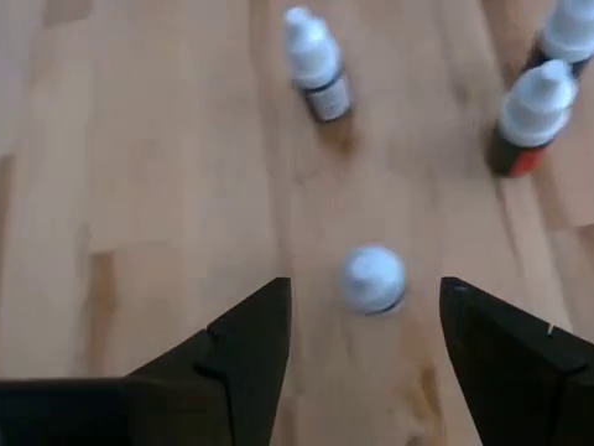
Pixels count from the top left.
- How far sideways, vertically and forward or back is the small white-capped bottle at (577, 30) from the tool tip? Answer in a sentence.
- To touch the small white-capped bottle at (577, 30), the robot must shift its gripper 6.1 centimetres right, 6.8 centimetres up and 3.0 centimetres forward.
